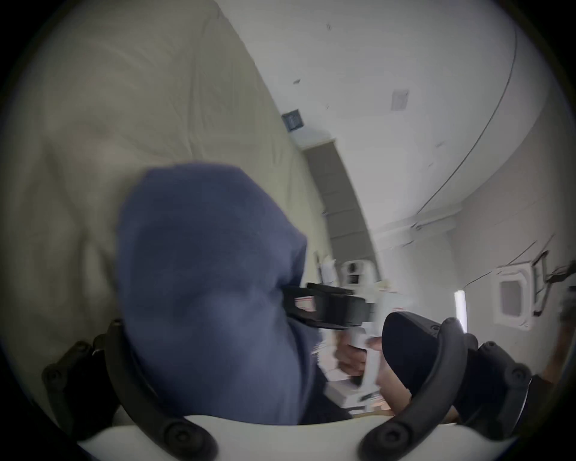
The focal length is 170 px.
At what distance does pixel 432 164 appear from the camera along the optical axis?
168.4 centimetres

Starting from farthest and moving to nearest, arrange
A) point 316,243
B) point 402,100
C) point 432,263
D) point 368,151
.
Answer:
1. point 432,263
2. point 368,151
3. point 402,100
4. point 316,243

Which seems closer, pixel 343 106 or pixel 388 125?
pixel 343 106

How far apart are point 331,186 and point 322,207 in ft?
0.630

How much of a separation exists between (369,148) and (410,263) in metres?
3.413

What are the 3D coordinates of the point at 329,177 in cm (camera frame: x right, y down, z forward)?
(29.7, -38.5, 115.4)

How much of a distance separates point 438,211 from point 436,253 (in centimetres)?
108.3

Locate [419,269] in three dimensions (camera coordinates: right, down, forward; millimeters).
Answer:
(3277, 944, 3361)

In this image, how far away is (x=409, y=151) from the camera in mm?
1486

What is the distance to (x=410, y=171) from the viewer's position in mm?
1864

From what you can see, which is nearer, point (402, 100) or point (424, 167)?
point (402, 100)

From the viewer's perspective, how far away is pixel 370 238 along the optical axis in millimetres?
982

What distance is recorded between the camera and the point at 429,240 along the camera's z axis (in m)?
3.442

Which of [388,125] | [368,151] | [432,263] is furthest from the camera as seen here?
[432,263]

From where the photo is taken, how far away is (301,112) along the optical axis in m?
1.039

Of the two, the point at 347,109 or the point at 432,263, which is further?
the point at 432,263

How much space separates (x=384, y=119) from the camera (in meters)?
1.086

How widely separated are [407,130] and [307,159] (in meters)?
1.074

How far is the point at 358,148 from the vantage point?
146.0 cm

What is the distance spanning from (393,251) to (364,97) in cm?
374.0

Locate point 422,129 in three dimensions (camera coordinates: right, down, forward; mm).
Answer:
(1331, -1011, 1143)

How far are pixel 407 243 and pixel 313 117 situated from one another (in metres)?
3.952

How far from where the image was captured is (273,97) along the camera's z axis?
0.883 meters
